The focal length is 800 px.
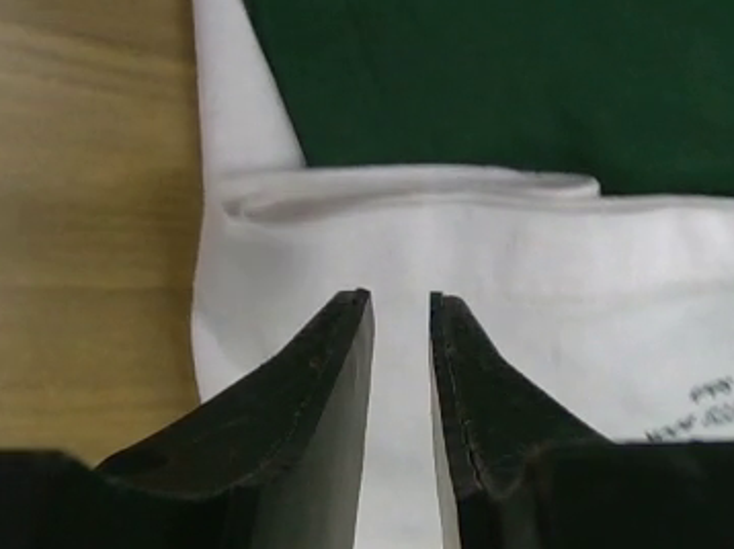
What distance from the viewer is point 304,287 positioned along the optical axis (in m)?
0.184

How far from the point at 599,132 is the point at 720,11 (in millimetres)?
48

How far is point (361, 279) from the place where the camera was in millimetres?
185

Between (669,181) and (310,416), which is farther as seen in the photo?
(669,181)

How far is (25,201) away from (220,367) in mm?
58

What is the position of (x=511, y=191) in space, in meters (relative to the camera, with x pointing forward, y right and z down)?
(0.191, 0.035, -0.020)

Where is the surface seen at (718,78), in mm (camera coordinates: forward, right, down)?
(207, 95, -53)

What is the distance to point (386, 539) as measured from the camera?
21.4 centimetres

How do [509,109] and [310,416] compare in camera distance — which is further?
[509,109]

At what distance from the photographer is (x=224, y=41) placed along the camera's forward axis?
6.95 inches

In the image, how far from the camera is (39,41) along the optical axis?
0.177m

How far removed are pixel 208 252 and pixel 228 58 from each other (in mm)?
43

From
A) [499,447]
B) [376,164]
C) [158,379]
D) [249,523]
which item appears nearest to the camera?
[249,523]

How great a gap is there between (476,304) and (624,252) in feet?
0.129

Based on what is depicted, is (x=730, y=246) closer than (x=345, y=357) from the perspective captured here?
No

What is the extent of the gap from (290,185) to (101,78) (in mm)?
49

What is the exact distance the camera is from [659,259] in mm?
199

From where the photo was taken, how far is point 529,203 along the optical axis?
0.189 meters

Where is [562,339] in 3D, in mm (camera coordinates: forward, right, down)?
(204, 50, 16)

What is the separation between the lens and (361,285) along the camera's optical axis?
0.186m

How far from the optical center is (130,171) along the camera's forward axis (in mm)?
191

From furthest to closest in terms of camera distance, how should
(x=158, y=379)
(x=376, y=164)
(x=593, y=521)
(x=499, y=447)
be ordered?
(x=158, y=379)
(x=376, y=164)
(x=499, y=447)
(x=593, y=521)

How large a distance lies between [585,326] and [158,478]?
152 millimetres
